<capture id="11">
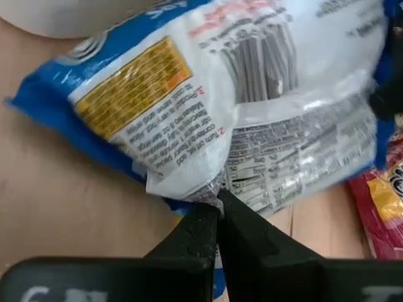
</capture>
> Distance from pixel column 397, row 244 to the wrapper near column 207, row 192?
~0.185 m.
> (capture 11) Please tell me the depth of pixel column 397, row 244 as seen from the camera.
~0.202 m.
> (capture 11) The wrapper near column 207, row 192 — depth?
~0.093 m.
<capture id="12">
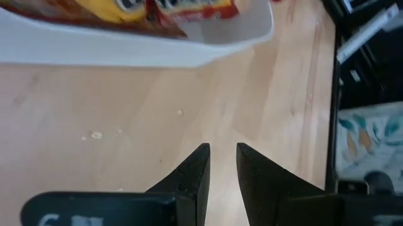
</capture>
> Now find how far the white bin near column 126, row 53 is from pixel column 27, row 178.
~0.096 m.
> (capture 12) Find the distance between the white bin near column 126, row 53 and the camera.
~0.139 m.
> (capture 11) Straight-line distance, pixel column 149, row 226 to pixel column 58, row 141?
~0.044 m.
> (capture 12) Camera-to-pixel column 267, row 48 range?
~0.304 m.
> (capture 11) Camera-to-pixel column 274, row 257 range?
~0.058 m.
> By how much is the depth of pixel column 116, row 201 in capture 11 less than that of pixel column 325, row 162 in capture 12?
0.262 m.
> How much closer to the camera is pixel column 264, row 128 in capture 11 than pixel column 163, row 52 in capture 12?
0.039 m.
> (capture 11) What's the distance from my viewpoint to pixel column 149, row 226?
~0.102 m.
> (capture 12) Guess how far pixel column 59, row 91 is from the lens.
~0.136 m.
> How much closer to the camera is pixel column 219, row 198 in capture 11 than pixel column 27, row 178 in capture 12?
0.022 m.
